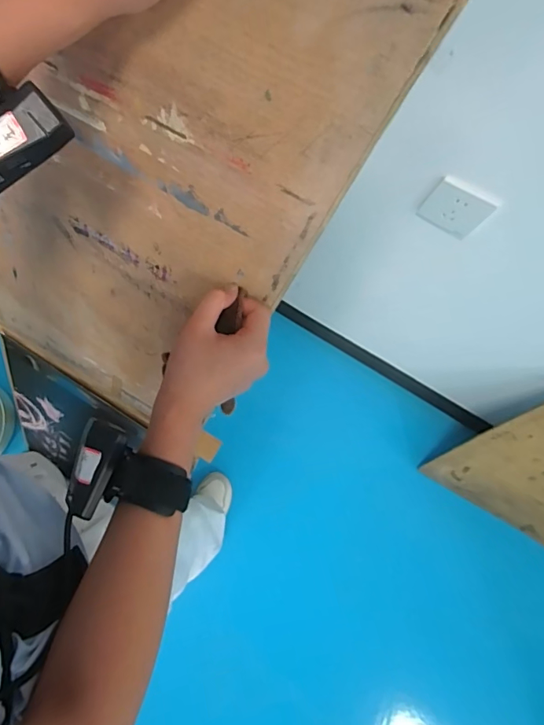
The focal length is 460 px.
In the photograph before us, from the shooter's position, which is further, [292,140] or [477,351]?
[477,351]

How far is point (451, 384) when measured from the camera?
4.256 ft

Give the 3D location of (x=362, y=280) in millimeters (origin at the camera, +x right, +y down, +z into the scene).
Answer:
(193, -207, 1138)

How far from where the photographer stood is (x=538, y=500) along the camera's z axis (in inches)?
49.60

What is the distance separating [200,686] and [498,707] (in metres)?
0.823

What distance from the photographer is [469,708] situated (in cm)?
147.6

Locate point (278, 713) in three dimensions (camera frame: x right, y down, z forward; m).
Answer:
(-0.011, 0.954, 1.387)

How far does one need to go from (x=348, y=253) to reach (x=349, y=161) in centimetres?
82.9

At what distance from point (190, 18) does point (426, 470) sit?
4.393 ft

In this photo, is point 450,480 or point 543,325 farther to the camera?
point 450,480

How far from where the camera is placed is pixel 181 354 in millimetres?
366

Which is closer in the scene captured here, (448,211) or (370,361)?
(448,211)

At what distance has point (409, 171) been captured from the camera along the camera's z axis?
0.729 metres

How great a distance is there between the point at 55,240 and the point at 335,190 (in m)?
0.310

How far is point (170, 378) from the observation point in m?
0.363

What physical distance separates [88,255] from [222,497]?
91.7 centimetres

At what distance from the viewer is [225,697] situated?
1.416 metres

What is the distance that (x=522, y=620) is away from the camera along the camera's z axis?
1.748m

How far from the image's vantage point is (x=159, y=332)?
0.495 meters

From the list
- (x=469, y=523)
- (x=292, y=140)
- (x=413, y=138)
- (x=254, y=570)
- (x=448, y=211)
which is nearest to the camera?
(x=292, y=140)

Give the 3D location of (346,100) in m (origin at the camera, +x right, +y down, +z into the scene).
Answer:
(0.037, -0.147, 0.254)

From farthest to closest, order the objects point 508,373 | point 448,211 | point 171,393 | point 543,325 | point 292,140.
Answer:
point 508,373, point 543,325, point 448,211, point 171,393, point 292,140

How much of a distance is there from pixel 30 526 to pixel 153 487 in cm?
11.4
